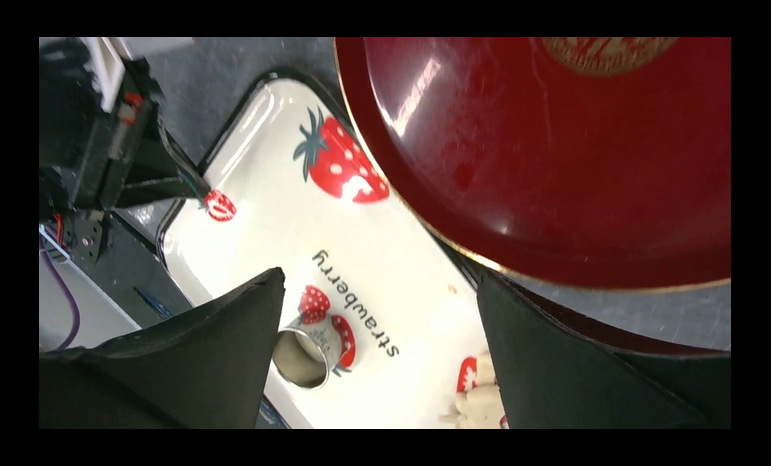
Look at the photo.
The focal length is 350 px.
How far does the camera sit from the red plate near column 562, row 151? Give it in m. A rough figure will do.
0.20 metres
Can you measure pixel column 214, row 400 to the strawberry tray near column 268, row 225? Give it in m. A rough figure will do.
0.23 metres
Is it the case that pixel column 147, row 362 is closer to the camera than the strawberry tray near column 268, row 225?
yep
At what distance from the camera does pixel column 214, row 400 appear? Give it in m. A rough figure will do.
0.09 metres
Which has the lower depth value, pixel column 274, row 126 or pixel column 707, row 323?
pixel column 707, row 323
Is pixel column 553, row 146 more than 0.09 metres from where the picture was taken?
yep
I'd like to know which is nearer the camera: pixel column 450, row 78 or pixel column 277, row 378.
pixel column 450, row 78
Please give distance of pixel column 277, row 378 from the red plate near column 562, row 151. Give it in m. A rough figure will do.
0.34 metres
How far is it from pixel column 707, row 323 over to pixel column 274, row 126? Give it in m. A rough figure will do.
0.32 metres
